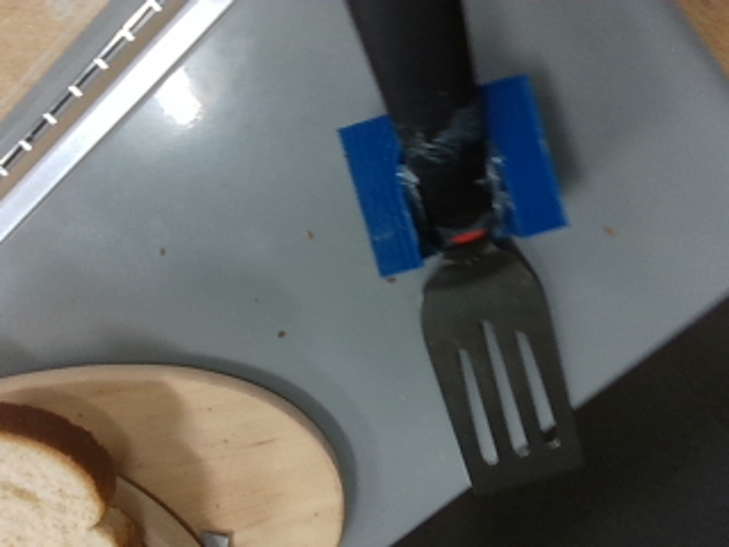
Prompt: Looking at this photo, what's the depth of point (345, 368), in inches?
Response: 9.5 in

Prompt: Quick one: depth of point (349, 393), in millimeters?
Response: 245 mm

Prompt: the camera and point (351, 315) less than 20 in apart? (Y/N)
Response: Y

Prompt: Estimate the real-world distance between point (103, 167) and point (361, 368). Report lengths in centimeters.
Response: 10.6 cm

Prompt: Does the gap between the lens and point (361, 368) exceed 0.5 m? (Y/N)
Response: N

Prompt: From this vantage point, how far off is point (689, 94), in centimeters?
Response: 21.5 cm

